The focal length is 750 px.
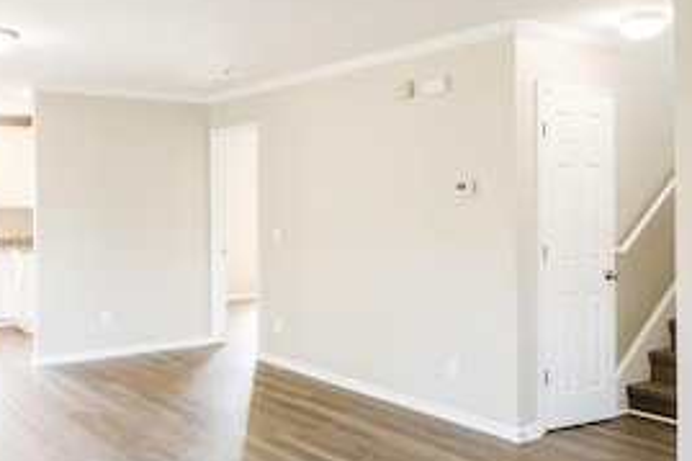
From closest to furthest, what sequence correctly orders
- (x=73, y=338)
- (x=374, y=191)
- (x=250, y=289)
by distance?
(x=374, y=191)
(x=73, y=338)
(x=250, y=289)

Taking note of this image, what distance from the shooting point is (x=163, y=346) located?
7.12 m

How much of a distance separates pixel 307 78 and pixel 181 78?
1103 mm

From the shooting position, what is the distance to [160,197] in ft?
23.1

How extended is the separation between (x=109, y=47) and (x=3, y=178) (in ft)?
13.5

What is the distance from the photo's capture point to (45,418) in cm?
491

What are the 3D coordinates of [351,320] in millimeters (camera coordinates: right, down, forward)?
(20, 675, 5752)

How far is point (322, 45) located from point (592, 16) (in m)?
1.68

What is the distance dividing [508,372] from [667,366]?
1.44 m

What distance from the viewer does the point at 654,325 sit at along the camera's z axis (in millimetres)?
5518

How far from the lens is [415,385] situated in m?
5.21

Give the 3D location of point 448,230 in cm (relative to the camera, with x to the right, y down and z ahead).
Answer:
(65, -1, 492)

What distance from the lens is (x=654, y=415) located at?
17.0ft

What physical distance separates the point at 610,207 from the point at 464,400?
1.59 m

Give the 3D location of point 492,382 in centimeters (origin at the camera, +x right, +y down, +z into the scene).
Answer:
(87, 91, 468)

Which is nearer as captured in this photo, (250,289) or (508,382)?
(508,382)

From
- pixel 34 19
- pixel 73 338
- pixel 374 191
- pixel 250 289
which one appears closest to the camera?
pixel 34 19

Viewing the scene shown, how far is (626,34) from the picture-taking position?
4.40 metres

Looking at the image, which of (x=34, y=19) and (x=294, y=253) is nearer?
(x=34, y=19)

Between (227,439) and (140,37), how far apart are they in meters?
2.54

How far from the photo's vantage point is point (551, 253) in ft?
15.5

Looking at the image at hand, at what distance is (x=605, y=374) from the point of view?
5.13m
